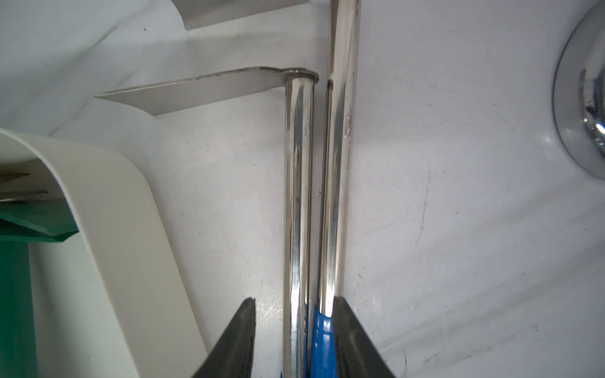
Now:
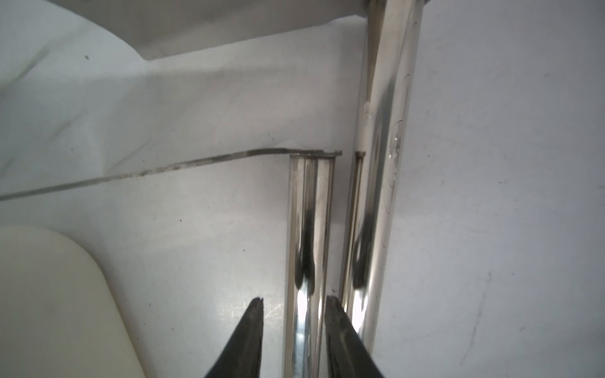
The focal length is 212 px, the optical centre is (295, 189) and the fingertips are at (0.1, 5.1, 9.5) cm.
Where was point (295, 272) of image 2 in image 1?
[290, 177]
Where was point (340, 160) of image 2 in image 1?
[318, 88]
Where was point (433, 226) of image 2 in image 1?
[386, 138]
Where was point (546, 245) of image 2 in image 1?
[465, 149]
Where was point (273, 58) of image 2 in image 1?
[272, 26]
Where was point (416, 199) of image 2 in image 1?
[373, 120]
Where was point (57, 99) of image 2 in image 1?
[122, 59]
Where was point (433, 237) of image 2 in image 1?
[387, 147]
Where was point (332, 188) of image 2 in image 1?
[313, 106]
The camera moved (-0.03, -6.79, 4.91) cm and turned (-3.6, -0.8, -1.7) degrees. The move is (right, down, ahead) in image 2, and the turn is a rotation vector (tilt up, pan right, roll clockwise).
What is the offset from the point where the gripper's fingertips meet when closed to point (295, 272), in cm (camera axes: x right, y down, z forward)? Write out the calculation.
In image 1: (290, 177)
Lens distortion: small
With the camera's turn undone = (290, 177) rotated by (3.6, 0.8, 1.7) degrees = (294, 163)
Disparity in y = 163 − 272 = -109 px
Pixels from centre = 163 − 189 = -26 px
Depth = (focal length × move down − pixels from centre × move ahead) / disparity = (212 × (-6.79) − (-26) × 4.91) / (-109) = (-1439.48 − (-127.66)) / (-109) = -1311.82 / (-109) = 12.0 cm
Right of the camera ≈ 0.0 cm
Down from the camera ≈ 4.4 cm
Offset = (right, down, depth) − fingertips = (0.0, 4.4, 12.0) − (0.1, 5.1, 9.5) = (-0.1, -0.7, 2.5) cm
Would closing now pinch that exact spot? no
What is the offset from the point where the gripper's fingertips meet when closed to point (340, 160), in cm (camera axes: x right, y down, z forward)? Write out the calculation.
In image 1: (318, 88)
Lens distortion: small, but non-square pixels can throw off triangulation
Estimated depth ≈ 12.1 cm
Right of the camera ≈ 2.6 cm
Down from the camera ≈ -1.5 cm
Offset = (right, down, depth) − fingertips = (2.6, -1.5, 12.1) − (0.1, 5.1, 9.5) = (2.5, -6.6, 2.6) cm
Would closing now pinch that exact spot? no
